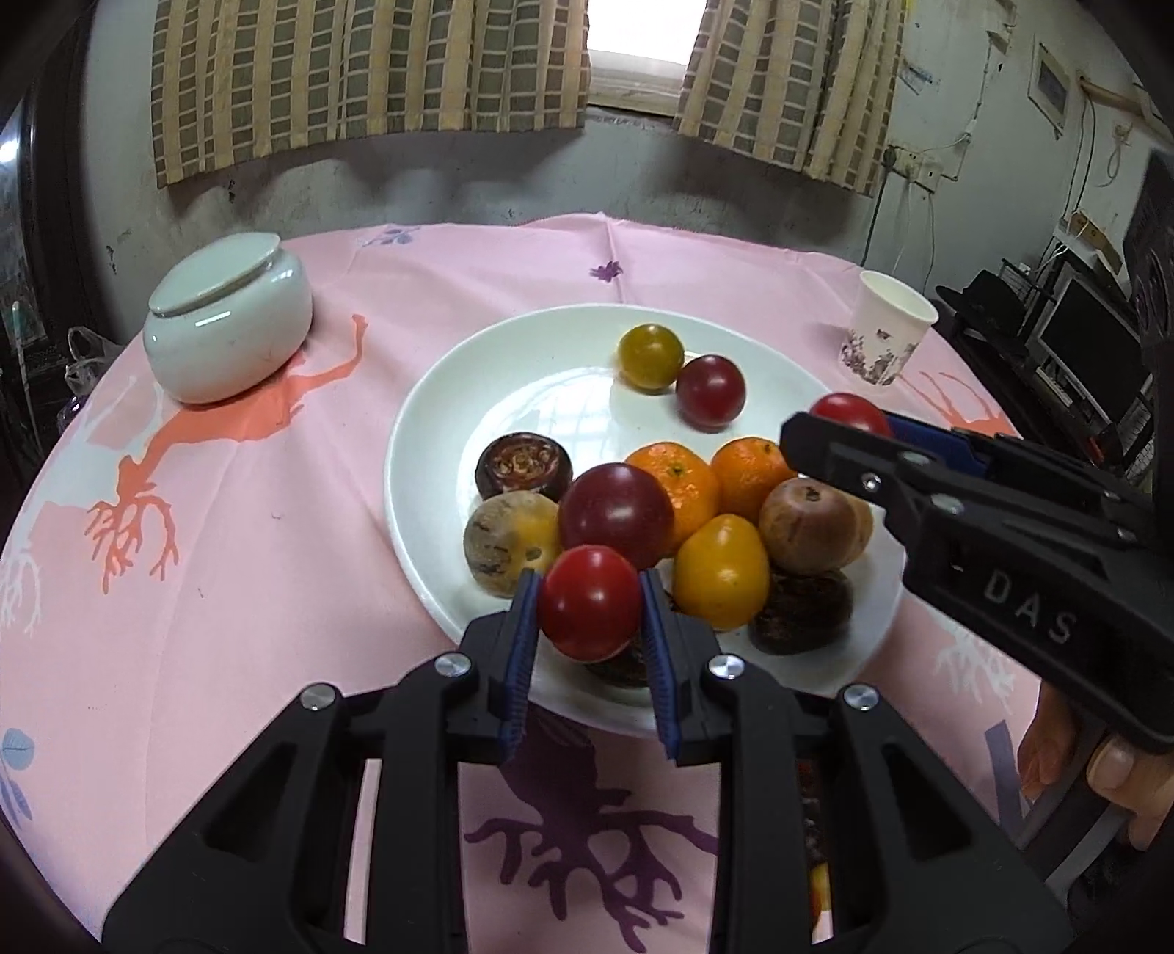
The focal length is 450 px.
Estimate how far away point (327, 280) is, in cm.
31.7
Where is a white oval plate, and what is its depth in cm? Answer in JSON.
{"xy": [540, 372], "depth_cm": 25.7}
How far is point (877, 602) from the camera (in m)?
0.159
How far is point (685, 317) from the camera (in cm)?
28.5
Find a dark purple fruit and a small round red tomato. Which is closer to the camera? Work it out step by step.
Dark purple fruit: pixel (519, 461), depth ≈ 18.8 cm
Small round red tomato: pixel (588, 597), depth ≈ 10.3 cm
Depths: 10.3 < 18.8
Closer: small round red tomato
